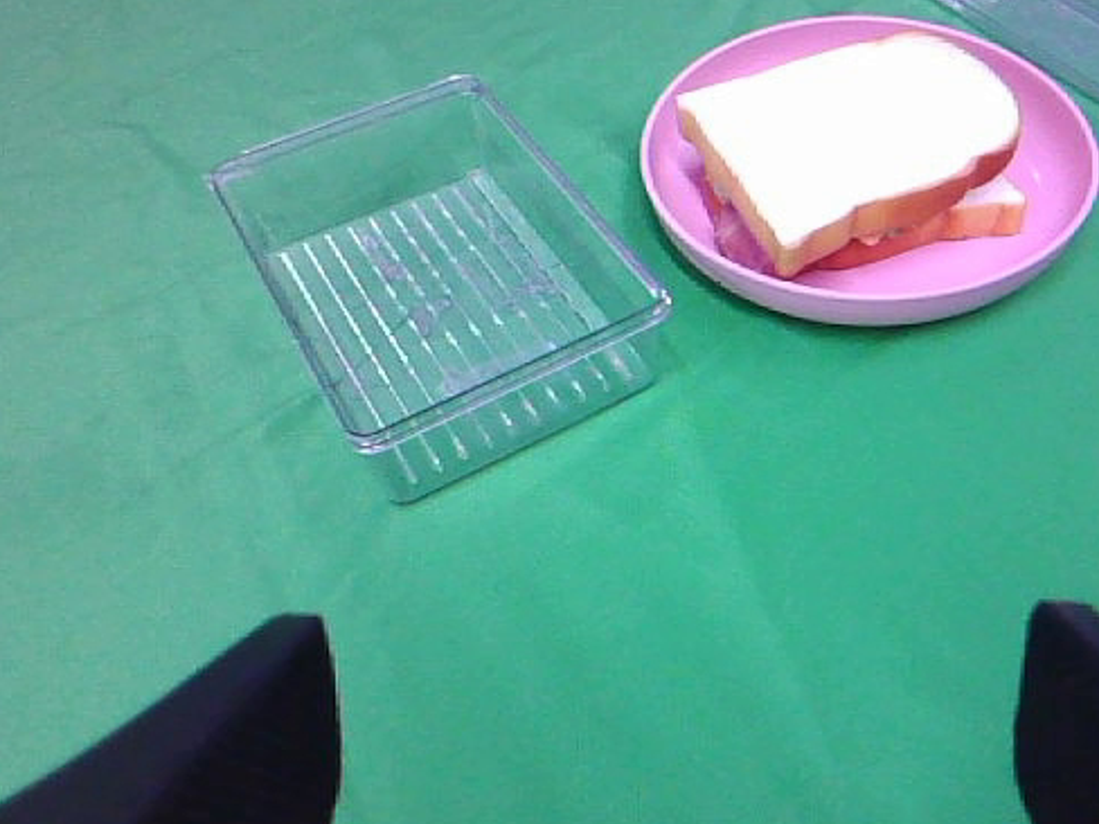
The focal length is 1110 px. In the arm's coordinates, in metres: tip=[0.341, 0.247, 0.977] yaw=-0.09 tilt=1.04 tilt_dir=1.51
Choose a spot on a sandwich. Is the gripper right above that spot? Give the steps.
Sandwich: pixel (856, 149)
Where the gripper would land: below the image
Gap right in the image ≈ 0.078 m
Gap up in the image ≈ 0.340 m
Image right, in the arm's axes = (cos(yaw), sin(yaw)) = (cos(-0.09), sin(-0.09)) = (0.996, -0.090)
Image up, in the arm's axes = (-sin(yaw), cos(yaw)) = (0.090, 0.996)
Move = gap right × image right + gap up × image up = 0.078 × (0.996, -0.090) + 0.340 × (0.090, 0.996) = (0.108, 0.332) m
Goal = tip + move = (0.341, 0.247) + (0.108, 0.332) = (0.449, 0.579) m
Distance to move = √(0.108² + 0.332²) = 0.349 m
Lined up (within 0.02 m)? 0.349 ≥ 0.02, so no
